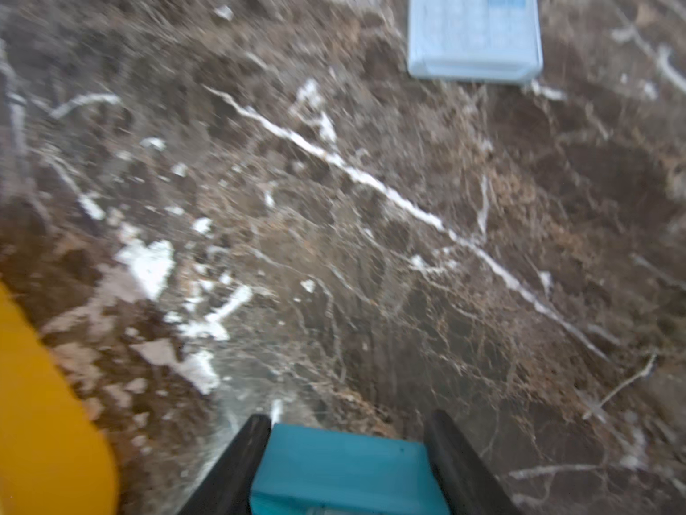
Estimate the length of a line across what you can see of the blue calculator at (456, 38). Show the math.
Physical size ≈ 8.1 cm
Opposite edges: (407, 38), (540, 38)
Size in pixels = 540 - 407 = 133 px
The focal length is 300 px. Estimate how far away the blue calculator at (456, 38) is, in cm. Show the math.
Distance from the camera = focal length * physical size / size in pixels = 300 * 8.1 / 133 = 18.3 cm
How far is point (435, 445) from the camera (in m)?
0.08
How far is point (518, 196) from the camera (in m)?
0.18
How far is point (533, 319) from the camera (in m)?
0.16
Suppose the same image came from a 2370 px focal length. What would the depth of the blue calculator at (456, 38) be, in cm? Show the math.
Distance from the camera = focal length * physical size / size in pixels = 2370 * 8.1 / 133 = 144.3 cm
